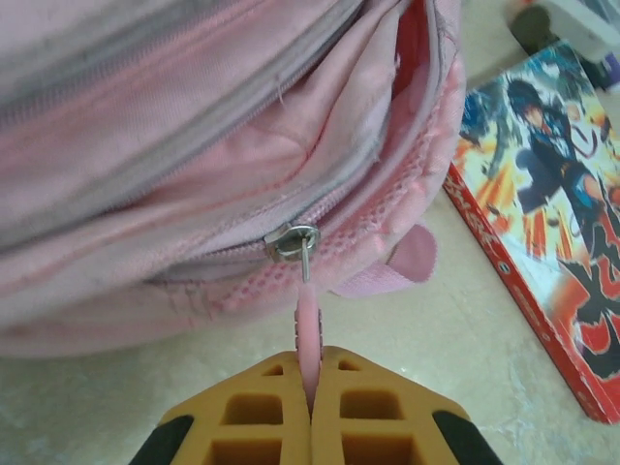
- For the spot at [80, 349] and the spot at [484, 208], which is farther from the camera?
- The spot at [484, 208], by depth.
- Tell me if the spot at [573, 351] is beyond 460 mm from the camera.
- no
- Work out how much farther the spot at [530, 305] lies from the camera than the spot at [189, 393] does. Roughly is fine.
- The spot at [530, 305] sits 65 mm further back.
